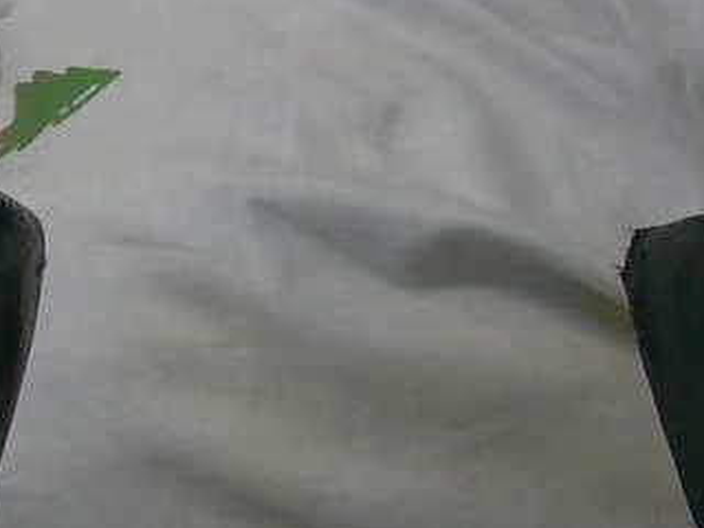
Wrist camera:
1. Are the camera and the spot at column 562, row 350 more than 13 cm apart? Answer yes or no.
yes
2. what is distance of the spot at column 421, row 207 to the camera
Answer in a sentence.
Seen from the camera, the spot at column 421, row 207 lies at a depth of 19.0 cm.
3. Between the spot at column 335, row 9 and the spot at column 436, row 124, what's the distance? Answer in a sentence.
distance from the spot at column 335, row 9 to the spot at column 436, row 124 is roughly 5.7 cm
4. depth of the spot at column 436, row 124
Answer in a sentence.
From the lens, the spot at column 436, row 124 is about 20.8 cm away.
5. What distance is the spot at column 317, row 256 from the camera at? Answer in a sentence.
The camera depth at the spot at column 317, row 256 is 18.9 cm.
